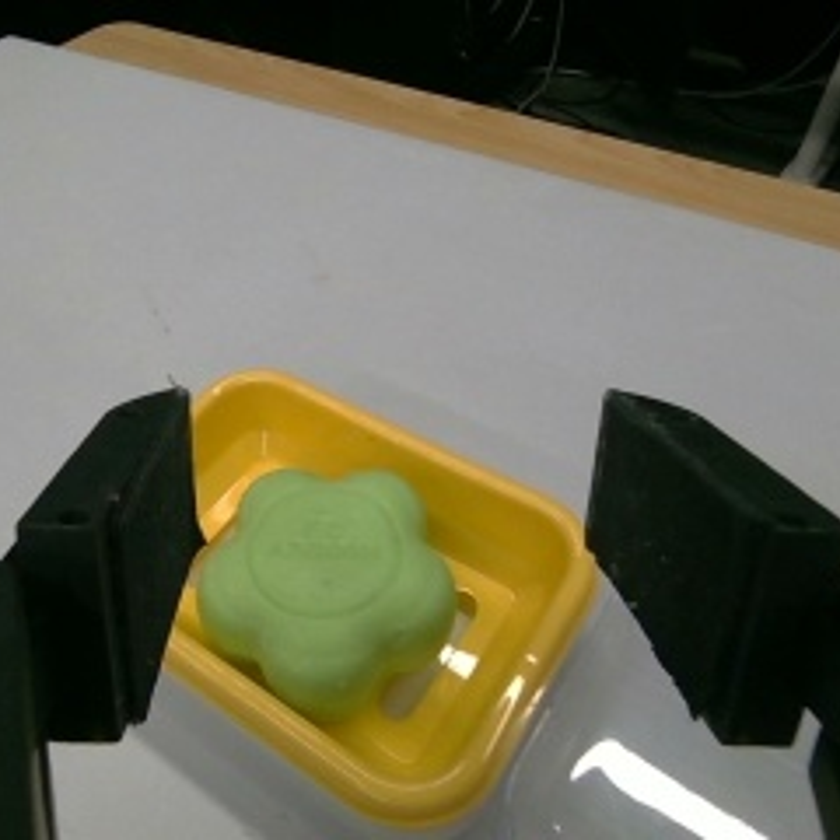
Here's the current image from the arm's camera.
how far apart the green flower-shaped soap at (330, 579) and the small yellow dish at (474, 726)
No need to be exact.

2 in.

